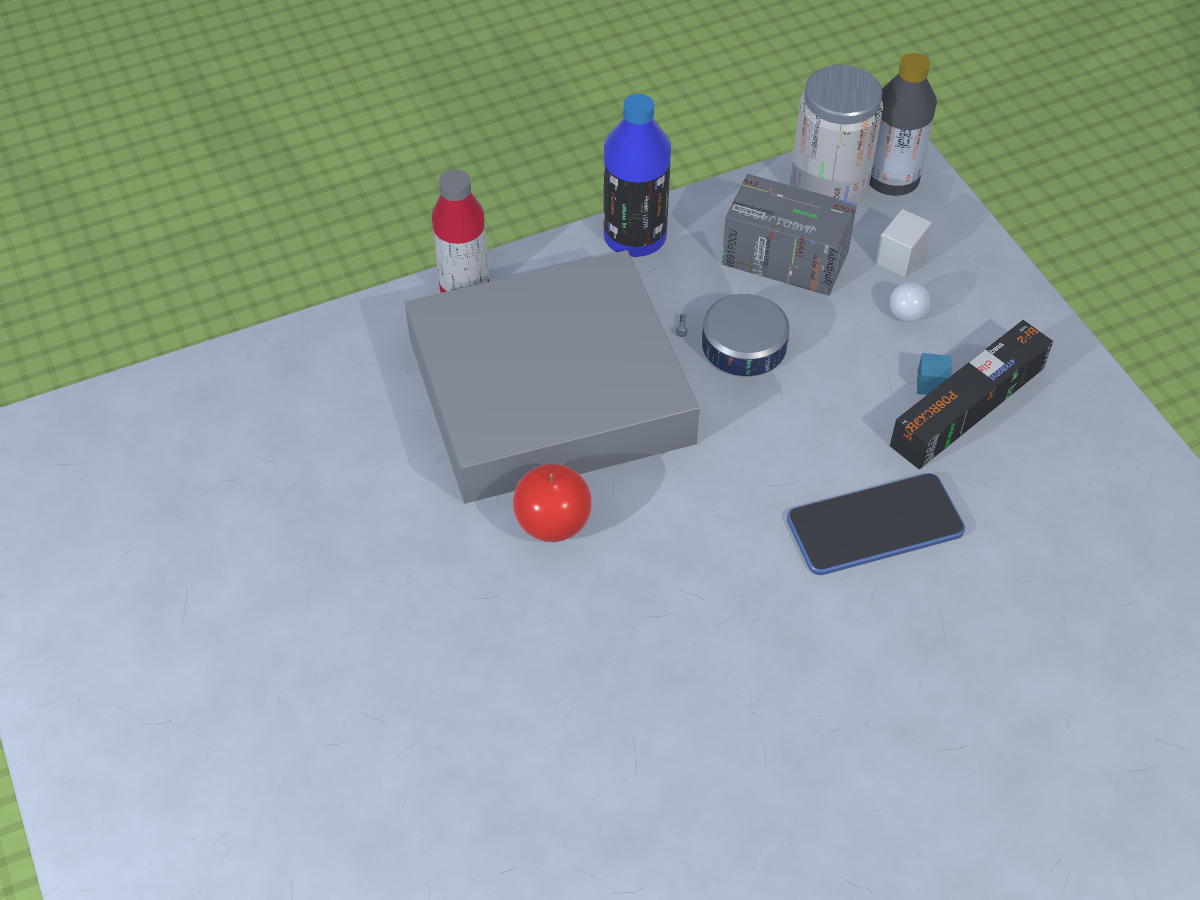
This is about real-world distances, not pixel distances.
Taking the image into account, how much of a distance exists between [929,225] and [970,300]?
0.287ft

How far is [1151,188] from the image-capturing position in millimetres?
2729

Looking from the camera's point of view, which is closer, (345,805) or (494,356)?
(345,805)

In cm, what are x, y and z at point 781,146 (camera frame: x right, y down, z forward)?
(30.9, -51.7, 278.8)

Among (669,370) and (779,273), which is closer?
(669,370)

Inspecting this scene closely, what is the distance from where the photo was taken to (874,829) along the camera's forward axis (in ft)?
4.343

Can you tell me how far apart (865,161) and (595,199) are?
41.57 inches

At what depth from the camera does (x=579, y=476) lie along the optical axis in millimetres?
1469

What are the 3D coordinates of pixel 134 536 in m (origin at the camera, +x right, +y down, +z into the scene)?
(-0.425, 0.079, 1.494)

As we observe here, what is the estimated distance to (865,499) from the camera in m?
1.511

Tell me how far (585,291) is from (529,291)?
55 mm

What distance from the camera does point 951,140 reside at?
2799mm

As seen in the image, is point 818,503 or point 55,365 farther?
point 55,365

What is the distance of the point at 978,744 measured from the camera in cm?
137.0

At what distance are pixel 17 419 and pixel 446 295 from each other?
429 mm

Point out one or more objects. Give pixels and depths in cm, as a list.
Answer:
- box (970,394): 154.2 cm

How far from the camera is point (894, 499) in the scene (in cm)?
151.1

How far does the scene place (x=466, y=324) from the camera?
1575 millimetres
